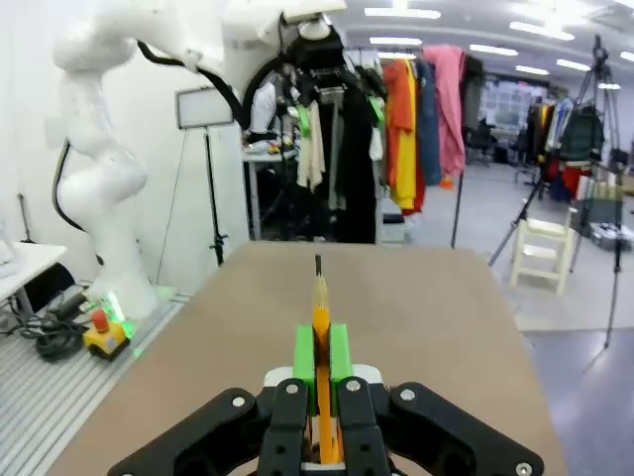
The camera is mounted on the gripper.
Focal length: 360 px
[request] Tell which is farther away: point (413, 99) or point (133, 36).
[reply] point (413, 99)
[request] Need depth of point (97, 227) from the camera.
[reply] about 71.8 centimetres
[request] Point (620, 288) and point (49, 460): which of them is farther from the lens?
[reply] point (620, 288)
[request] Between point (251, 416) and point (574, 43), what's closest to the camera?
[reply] point (251, 416)
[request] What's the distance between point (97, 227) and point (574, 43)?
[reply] about 638.6 centimetres
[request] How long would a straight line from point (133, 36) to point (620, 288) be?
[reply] about 344.4 centimetres
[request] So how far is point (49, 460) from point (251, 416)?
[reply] about 63.5 centimetres
